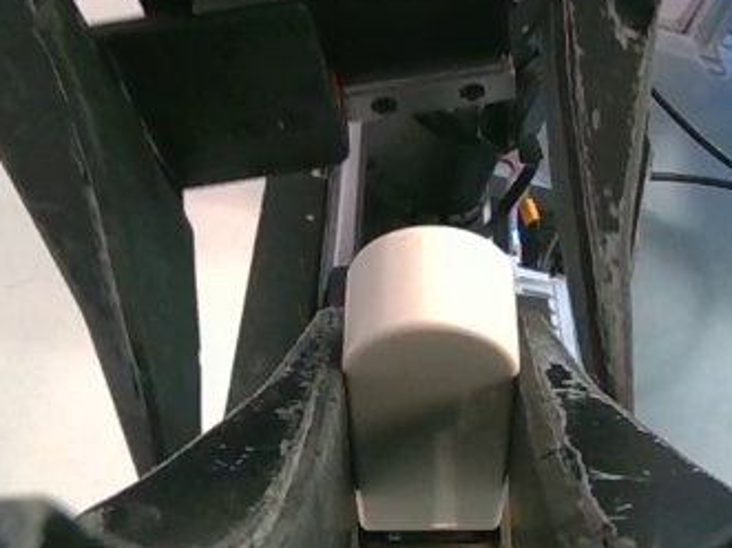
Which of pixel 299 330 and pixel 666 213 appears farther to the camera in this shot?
pixel 666 213

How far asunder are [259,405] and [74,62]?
84 millimetres

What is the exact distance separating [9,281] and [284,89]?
0.273 metres

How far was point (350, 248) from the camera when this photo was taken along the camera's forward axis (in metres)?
0.490

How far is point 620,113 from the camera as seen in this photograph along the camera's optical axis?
155 millimetres

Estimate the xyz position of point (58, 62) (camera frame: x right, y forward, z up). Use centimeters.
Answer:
(-4.9, 15.7, 3.4)

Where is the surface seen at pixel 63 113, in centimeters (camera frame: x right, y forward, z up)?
(-4.9, 15.9, 2.6)

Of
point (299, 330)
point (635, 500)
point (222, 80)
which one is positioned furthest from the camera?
point (299, 330)

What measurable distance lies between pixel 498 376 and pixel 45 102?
0.300 ft

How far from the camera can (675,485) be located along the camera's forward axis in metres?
0.079

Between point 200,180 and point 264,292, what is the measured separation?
0.258 m

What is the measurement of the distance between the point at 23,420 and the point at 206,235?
13.4cm

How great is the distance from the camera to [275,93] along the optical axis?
195 mm

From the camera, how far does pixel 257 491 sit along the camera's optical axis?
0.269ft

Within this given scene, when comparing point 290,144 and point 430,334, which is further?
point 290,144

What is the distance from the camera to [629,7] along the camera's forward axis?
0.499 ft

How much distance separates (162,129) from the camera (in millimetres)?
201

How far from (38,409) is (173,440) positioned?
0.768 feet

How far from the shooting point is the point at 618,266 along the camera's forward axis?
0.161 m

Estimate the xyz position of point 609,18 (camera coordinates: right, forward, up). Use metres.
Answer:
(0.040, 0.151, 0.042)

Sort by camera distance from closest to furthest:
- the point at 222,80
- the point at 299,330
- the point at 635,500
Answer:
the point at 635,500, the point at 222,80, the point at 299,330

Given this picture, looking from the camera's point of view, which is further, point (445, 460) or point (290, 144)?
point (290, 144)

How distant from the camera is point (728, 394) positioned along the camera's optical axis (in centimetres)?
50.0
